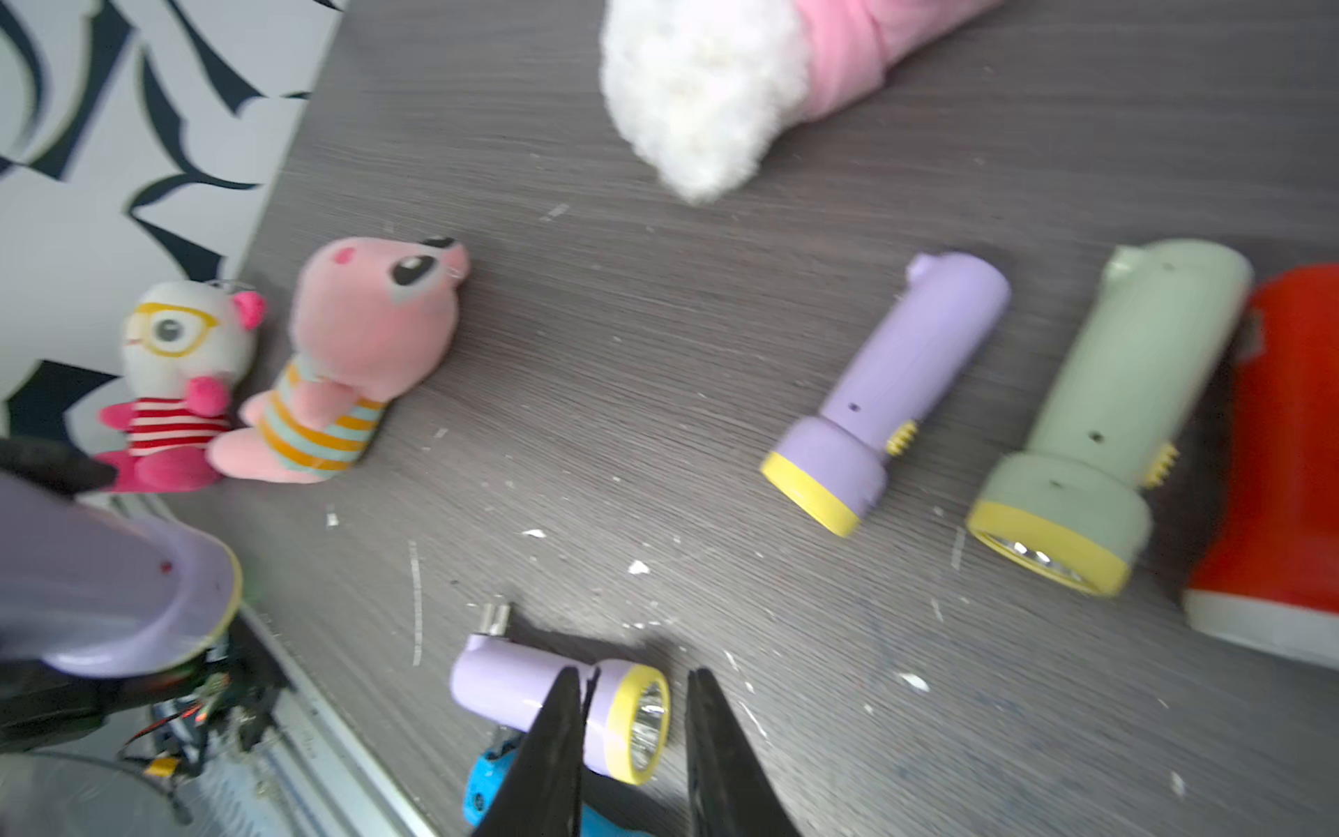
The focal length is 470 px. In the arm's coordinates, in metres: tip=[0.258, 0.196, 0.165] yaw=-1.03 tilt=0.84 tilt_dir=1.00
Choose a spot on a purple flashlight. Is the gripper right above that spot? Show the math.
Purple flashlight: at (825, 463)
Going straight down, the gripper lands at: (786, 614)
Gap right in the image ≈ 0.028 m
Gap up in the image ≈ 0.059 m
Image right, in the arm's axes = (cos(yaw), sin(yaw)) = (cos(-1.03), sin(-1.03)) = (0.515, -0.857)
Image up, in the arm's axes = (-sin(yaw), cos(yaw)) = (0.857, 0.515)
Move = gap right * image right + gap up * image up = 0.028 * (0.515, -0.857) + 0.059 * (0.857, 0.515) = (0.065, 0.006) m
Goal = tip + move = (0.258, 0.196) + (0.065, 0.006) = (0.323, 0.202) m
Length of the move = sqrt(0.065^2 + 0.006^2) = 0.065 m
Lined up (within 0.02 m)? 0.065 >= 0.02, so no
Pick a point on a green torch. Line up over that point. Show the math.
Green torch: at (1062, 515)
Going straight down, the gripper lands at: (786, 614)
Gap right in the image ≈ 0.101 m
Gap up in the image ≈ 0.038 m
Image right, in the arm's axes = (cos(yaw), sin(yaw)) = (cos(-1.03), sin(-1.03)) = (0.515, -0.857)
Image up, in the arm's axes = (-sin(yaw), cos(yaw)) = (0.857, 0.515)
Move = gap right * image right + gap up * image up = 0.101 * (0.515, -0.857) + 0.038 * (0.857, 0.515) = (0.085, -0.067) m
Goal = tip + move = (0.258, 0.196) + (0.085, -0.067) = (0.343, 0.129) m
Length of the move = sqrt(0.085^2 + (-0.067)^2) = 0.108 m
Lined up before the move (within 0.02 m)? 0.108 >= 0.02, so no
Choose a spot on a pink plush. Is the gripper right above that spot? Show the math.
Pink plush: at (374, 303)
Going straight down, the gripper lands at: (786, 614)
Gap right in the image ≈ -0.224 m
Gap up in the image ≈ 0.166 m
Image right, in the arm's axes = (cos(yaw), sin(yaw)) = (cos(-1.03), sin(-1.03)) = (0.515, -0.857)
Image up, in the arm's axes = (-sin(yaw), cos(yaw)) = (0.857, 0.515)
Move = gap right * image right + gap up * image up = -0.224 * (0.515, -0.857) + 0.166 * (0.857, 0.515) = (0.027, 0.277) m
Goal = tip + move = (0.258, 0.196) + (0.027, 0.277) = (0.285, 0.473) m
Length of the move = sqrt(0.027^2 + 0.277^2) = 0.278 m
Lined up (within 0.02 m)? 0.278 >= 0.02, so no
